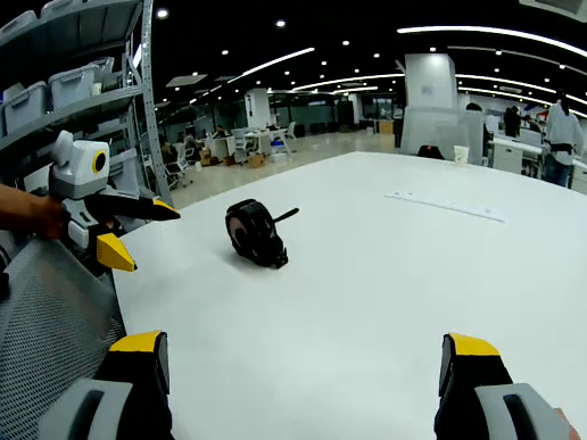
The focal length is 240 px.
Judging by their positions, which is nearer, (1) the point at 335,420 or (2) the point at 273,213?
(1) the point at 335,420

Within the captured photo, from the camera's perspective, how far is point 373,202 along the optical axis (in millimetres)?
519

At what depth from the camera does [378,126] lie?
18.152 feet

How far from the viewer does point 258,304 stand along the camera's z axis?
0.268m

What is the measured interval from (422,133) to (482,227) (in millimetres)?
941

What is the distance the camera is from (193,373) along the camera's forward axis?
0.180 m

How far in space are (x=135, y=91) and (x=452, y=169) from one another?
134.8 centimetres

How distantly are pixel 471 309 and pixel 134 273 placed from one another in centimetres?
50.2

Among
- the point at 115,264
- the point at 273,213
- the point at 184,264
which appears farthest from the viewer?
the point at 273,213

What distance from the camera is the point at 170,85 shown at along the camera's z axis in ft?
15.367

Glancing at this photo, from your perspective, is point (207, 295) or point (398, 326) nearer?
point (398, 326)

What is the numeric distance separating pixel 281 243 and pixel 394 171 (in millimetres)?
608

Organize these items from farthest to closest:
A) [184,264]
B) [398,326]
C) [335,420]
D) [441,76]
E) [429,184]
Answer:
[441,76] → [429,184] → [184,264] → [398,326] → [335,420]

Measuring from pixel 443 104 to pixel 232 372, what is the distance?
620.8cm

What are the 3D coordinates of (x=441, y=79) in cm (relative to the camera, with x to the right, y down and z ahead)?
(343.9, -334.4, 414.8)

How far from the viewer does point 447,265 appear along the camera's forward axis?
11.01 inches

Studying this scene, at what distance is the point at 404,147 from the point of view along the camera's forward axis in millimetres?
1178

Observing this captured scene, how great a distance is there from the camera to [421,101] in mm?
4740

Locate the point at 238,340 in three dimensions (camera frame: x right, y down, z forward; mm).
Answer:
(-57, 122, 219)

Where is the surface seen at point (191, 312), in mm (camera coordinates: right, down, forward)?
(-126, 112, 262)

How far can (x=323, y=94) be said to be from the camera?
18.295 feet

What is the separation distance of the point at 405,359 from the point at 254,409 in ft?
0.445

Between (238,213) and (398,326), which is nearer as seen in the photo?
(398,326)
